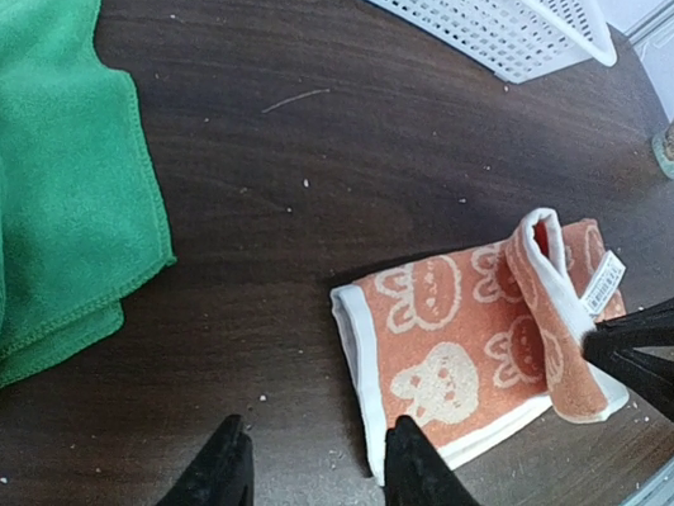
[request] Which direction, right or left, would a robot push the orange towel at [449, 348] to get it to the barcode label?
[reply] Right.
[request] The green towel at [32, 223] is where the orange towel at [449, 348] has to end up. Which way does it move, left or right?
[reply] Left.
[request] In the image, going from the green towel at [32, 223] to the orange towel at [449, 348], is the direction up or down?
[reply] Down.
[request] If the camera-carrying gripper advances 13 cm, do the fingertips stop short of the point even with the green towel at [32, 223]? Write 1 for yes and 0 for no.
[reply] 0
